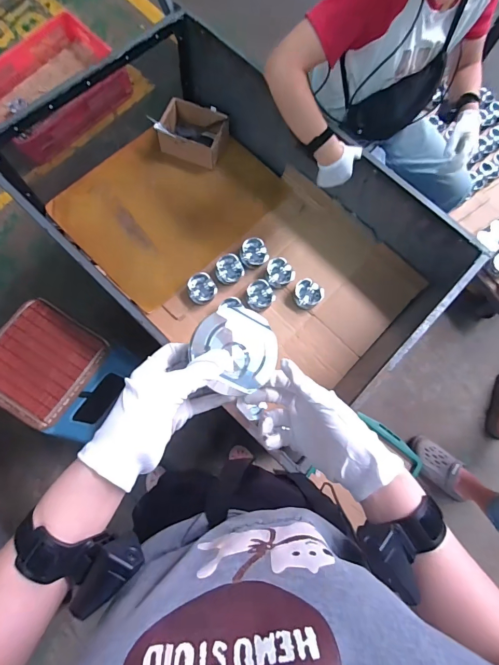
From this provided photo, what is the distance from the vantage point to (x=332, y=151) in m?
0.818

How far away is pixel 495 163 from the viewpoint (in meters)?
1.448

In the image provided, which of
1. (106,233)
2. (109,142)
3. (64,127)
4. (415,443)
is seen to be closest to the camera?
(106,233)

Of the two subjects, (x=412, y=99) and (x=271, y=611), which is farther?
(x=412, y=99)

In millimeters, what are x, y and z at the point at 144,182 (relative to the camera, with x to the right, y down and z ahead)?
(-341, -489, 1163)

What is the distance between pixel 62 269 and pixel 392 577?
1582 mm

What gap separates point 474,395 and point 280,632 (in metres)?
1.593

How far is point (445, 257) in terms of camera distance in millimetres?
964

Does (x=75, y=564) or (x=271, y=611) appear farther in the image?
(x=75, y=564)

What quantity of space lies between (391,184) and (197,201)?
594mm

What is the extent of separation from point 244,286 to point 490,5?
842 millimetres

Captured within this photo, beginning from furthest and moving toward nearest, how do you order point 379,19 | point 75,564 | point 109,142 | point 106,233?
point 109,142 → point 106,233 → point 379,19 → point 75,564

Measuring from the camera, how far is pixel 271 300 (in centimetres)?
107.2

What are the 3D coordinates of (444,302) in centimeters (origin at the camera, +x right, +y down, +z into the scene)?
(46.0, -7.2, 84.3)

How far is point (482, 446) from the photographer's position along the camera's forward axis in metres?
1.409

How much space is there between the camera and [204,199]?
1170 millimetres

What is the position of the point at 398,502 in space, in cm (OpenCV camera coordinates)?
(13.9, 15.8, 33.2)

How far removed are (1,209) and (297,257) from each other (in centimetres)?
129.3

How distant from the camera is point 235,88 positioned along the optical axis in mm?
1100

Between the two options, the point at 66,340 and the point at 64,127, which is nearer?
the point at 66,340

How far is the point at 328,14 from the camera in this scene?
0.713 meters

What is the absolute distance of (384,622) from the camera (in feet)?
0.684

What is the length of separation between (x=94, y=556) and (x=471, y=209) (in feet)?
5.626
